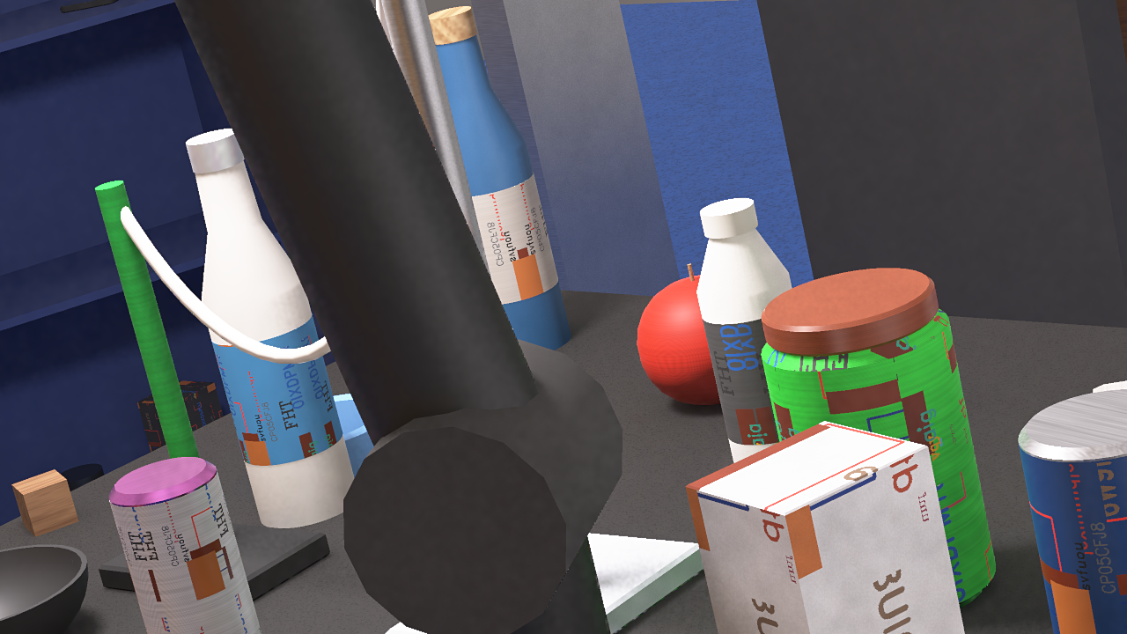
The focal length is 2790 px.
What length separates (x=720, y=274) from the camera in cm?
152.5

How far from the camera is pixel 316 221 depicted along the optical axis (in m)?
1.107

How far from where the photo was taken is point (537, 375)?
3.833 feet

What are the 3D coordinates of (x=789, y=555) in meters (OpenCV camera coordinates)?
(0.090, 0.095, 1.118)

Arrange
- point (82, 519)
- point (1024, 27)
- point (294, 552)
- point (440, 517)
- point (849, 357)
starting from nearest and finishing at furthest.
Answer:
point (440, 517) → point (849, 357) → point (294, 552) → point (82, 519) → point (1024, 27)

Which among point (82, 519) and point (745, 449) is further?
point (82, 519)

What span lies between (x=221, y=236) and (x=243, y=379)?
0.273ft

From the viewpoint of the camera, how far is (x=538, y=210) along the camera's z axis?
1836mm

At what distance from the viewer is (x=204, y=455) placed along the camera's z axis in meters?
1.800

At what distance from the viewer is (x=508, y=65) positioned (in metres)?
4.095

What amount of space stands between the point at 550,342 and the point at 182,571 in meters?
0.560

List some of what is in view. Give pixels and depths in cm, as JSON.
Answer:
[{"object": "bottle", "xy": [737, 320], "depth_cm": 152.4}]

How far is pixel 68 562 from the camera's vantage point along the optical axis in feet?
5.134

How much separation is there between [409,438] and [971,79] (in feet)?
6.603

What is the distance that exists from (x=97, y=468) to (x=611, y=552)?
2.165 metres

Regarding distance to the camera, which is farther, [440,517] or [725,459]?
[725,459]

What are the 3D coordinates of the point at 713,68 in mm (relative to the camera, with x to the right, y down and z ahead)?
(367, -607, 6824)

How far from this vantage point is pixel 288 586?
154.2 centimetres
